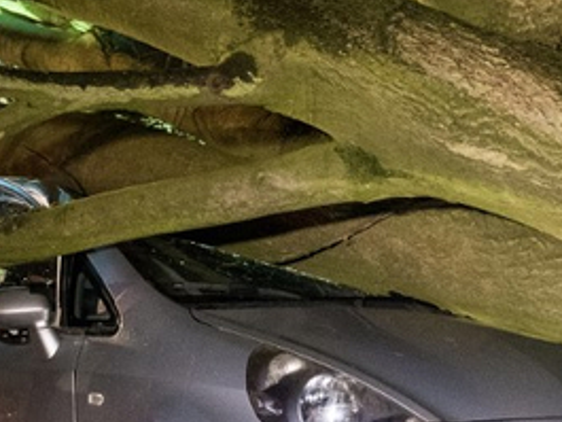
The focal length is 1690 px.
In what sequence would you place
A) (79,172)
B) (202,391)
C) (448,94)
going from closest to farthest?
(448,94) → (202,391) → (79,172)

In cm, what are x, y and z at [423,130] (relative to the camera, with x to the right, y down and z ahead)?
(34, -19, 407)

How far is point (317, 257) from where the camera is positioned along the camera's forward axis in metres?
5.76

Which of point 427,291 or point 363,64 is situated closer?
point 363,64

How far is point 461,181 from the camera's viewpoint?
4168 millimetres

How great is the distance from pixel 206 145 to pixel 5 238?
1.70 meters

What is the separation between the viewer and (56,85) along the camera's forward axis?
14.1ft

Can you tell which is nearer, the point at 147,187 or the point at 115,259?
the point at 147,187

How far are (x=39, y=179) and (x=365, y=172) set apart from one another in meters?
2.14

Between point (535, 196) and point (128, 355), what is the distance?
173cm

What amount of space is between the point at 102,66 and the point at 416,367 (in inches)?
118

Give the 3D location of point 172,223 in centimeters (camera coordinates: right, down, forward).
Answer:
(-29, 3, 452)

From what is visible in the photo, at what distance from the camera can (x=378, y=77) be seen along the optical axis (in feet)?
13.4

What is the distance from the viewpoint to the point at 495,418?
4.93 meters

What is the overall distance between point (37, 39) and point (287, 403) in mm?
3761

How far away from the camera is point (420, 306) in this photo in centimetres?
563

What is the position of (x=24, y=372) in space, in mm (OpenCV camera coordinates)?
(-854, 536, 5605)

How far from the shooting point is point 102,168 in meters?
6.39

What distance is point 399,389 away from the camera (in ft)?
16.0

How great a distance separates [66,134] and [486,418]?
93.3 inches

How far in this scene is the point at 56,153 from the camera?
6.57 meters

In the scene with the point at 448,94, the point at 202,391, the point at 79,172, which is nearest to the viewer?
the point at 448,94

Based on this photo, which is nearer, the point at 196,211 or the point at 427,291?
the point at 196,211
